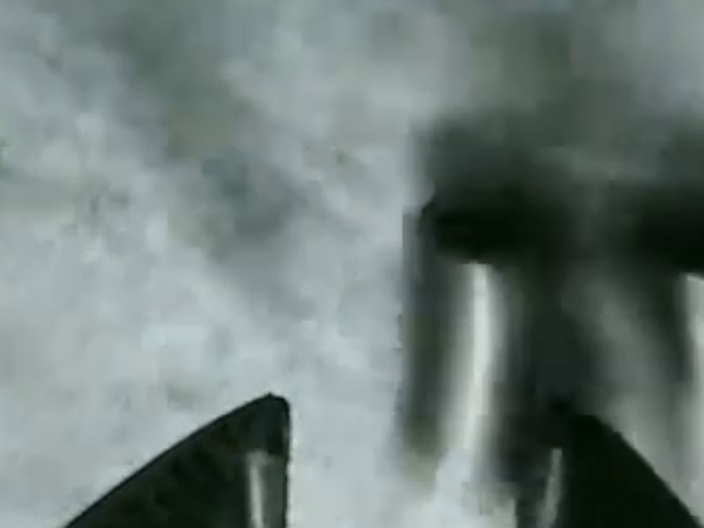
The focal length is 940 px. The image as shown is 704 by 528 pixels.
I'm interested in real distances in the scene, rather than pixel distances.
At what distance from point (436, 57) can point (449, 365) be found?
42 mm

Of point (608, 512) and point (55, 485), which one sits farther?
point (55, 485)

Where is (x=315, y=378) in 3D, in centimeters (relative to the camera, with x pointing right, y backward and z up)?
(-0.5, -13.3, -1.6)

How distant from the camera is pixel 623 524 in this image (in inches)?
4.00

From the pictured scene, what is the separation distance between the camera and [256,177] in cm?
11.8

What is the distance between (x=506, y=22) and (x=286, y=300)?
4.8 cm

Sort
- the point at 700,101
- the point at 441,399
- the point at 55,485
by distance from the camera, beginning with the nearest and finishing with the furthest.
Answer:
1. the point at 700,101
2. the point at 441,399
3. the point at 55,485

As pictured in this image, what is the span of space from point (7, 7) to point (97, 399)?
6.1cm

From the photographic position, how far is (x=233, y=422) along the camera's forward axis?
11.7 cm

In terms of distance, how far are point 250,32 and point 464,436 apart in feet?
0.206

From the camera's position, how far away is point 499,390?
12.3cm

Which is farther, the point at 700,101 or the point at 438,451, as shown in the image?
the point at 438,451

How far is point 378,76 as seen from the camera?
10.7 centimetres

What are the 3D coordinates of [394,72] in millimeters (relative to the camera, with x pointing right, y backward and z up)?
(5, -106, 22)

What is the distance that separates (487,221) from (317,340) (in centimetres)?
3.1

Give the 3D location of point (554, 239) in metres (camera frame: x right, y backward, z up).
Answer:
(0.024, -0.113, 0.003)

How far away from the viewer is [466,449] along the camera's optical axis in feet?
0.439

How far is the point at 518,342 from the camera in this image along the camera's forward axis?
0.387 feet

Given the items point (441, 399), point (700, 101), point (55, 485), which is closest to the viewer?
point (700, 101)

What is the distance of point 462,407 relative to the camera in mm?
128

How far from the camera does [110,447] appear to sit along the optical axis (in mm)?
151
